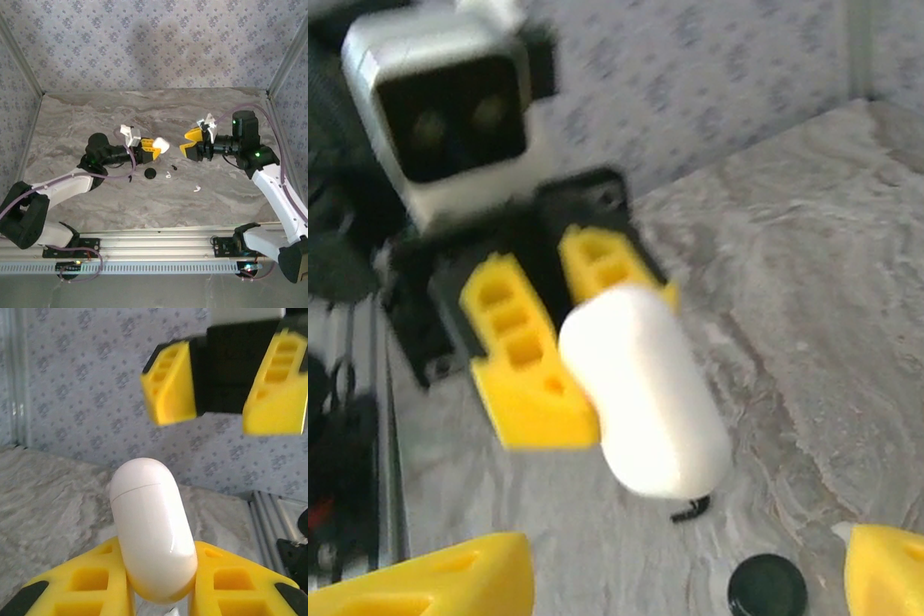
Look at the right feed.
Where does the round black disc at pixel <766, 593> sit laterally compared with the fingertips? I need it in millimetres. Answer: Just about 49mm right.
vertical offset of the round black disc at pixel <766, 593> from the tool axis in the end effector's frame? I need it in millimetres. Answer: Offset is 227mm down.
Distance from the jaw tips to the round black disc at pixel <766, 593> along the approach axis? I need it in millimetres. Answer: Still 183mm.
